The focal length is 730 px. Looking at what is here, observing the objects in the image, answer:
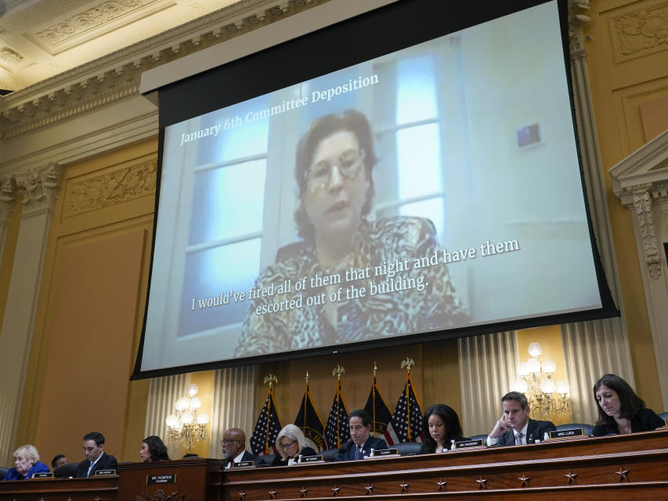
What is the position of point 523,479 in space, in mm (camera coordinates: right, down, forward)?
(908, 1097, 3504)

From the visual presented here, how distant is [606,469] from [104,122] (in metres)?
8.35

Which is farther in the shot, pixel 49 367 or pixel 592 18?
pixel 49 367

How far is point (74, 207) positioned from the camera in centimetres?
985

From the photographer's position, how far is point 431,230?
248 inches

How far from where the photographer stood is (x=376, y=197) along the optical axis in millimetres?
6692

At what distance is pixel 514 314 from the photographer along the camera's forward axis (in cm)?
568

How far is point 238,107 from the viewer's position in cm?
804

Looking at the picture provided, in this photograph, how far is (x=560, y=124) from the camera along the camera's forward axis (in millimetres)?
6032

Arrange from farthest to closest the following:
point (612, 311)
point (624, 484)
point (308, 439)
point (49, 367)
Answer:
point (49, 367), point (308, 439), point (612, 311), point (624, 484)

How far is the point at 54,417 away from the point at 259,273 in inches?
135

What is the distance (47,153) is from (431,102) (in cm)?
609

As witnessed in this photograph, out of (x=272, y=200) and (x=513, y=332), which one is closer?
(x=513, y=332)

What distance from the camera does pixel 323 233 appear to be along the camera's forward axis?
6875mm

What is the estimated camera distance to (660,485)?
3.08 m

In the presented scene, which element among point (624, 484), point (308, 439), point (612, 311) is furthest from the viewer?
point (308, 439)

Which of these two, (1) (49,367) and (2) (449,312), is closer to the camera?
(2) (449,312)

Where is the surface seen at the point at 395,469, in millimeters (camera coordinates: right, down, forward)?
(333, 1192, 3981)

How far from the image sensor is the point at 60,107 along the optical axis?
10.4 meters

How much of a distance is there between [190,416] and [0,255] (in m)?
4.51

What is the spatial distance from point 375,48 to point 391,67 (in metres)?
0.34

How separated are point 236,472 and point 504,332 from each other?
2.59 meters

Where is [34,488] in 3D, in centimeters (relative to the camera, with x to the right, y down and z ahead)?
(-212, 168, 515)
